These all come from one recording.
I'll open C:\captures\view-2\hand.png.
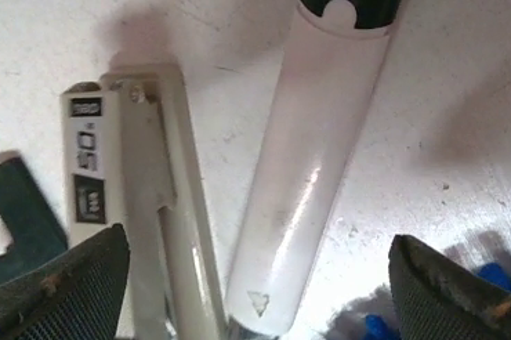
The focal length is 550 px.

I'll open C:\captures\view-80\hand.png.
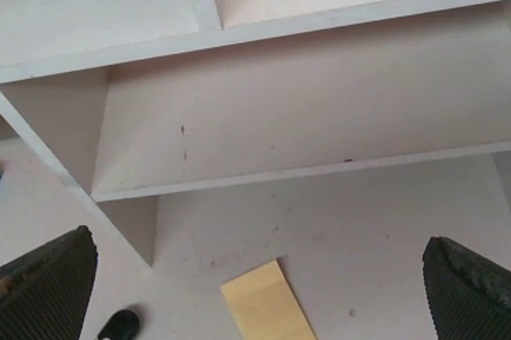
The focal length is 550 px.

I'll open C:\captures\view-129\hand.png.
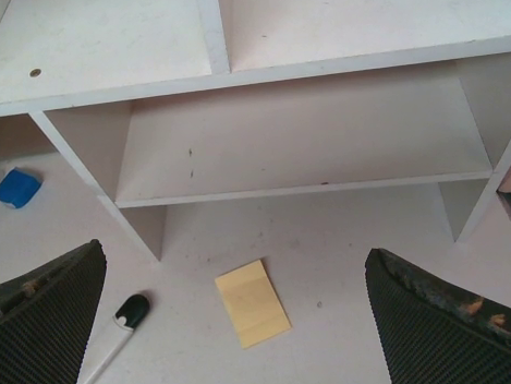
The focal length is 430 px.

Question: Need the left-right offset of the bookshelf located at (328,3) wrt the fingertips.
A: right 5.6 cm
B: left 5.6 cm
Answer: A

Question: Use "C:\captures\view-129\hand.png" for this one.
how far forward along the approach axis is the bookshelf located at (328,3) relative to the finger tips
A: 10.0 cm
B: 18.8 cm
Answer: B

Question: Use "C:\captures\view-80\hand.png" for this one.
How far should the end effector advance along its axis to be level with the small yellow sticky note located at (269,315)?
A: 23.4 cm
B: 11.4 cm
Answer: B

